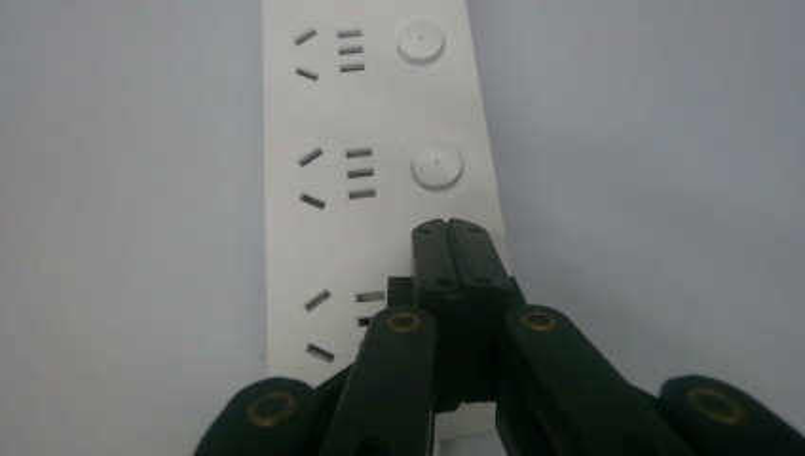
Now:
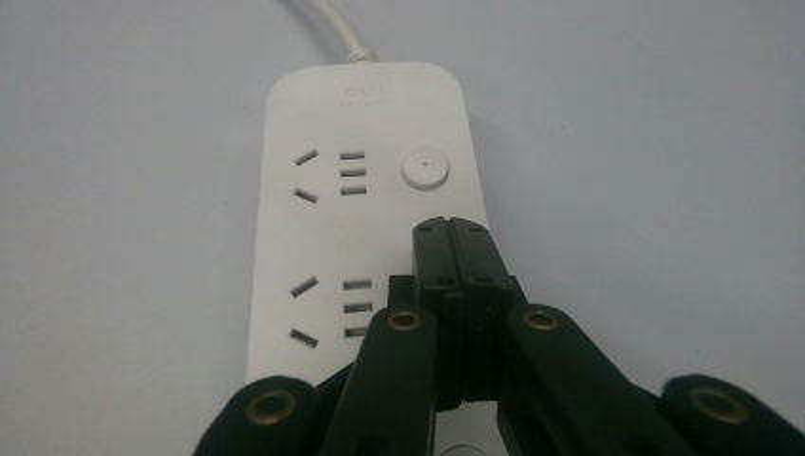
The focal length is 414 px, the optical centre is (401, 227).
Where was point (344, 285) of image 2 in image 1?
[339, 35]
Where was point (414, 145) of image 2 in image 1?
out of view
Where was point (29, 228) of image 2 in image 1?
[66, 32]
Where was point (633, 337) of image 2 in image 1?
[596, 102]
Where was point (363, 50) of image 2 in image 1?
out of view
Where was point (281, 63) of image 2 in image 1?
out of view
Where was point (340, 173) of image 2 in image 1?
out of view
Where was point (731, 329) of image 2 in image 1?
[686, 94]
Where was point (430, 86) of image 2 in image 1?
out of view
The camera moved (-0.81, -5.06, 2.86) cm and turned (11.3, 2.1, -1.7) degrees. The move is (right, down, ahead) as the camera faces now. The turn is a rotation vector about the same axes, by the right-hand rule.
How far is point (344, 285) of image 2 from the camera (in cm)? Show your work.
Match in image 1: (339, 35)
Lens distortion: small
With the camera's turn undone = (339, 35) rotated by (-11.3, -2.1, 1.7) degrees = (332, 124)
Shift in y = 124 - 285 = -161 px
Pixels from centre = 124 - 227 = -103 px
Depth = (focal length · move down - pixels from centre · move ahead) / shift = (414 · (-5.06) - (-103) · 2.86) / (-161) = (-2094.84 - (-294.58)) / (-161) = -1800.26 / (-161) = 11.2 cm
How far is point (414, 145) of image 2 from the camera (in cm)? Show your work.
Match in image 1: out of view, so can't triangulate
Depth ≈ 13.0 cm
